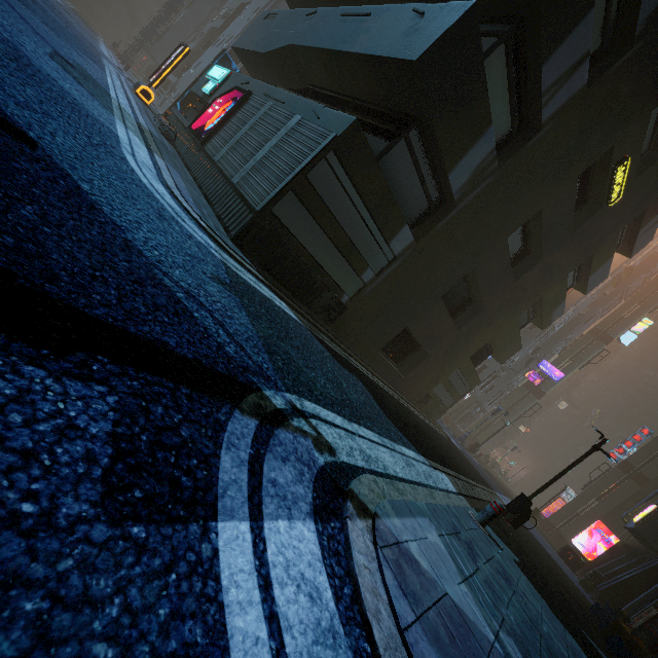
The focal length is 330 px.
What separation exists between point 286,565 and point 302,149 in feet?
23.9

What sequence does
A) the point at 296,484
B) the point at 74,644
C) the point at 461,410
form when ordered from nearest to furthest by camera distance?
1. the point at 74,644
2. the point at 296,484
3. the point at 461,410

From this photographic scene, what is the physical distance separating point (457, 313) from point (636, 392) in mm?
93397

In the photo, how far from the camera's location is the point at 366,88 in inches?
339

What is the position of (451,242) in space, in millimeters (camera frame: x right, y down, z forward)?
(3813, -2696, 10211)

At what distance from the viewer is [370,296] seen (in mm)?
10016

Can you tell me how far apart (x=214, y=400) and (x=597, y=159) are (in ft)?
51.8

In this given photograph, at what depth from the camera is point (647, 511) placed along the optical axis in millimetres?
17344

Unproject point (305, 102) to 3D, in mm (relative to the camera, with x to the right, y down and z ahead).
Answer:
(-560, -5491, 7969)

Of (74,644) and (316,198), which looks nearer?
(74,644)

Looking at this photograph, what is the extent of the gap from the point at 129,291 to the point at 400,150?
7708mm

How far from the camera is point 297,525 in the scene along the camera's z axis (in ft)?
5.97

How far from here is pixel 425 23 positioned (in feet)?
22.2

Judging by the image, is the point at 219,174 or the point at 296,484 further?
the point at 219,174

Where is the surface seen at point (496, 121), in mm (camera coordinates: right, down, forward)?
(4455, -5525, 8773)

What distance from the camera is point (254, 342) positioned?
11.4 feet

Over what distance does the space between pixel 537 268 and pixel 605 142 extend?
4.76 meters

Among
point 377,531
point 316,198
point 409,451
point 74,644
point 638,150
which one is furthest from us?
point 638,150

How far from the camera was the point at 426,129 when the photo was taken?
25.4 feet

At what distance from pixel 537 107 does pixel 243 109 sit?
320 inches

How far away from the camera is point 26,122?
2855 mm

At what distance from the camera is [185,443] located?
62.4 inches

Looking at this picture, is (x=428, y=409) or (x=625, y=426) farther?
(x=625, y=426)
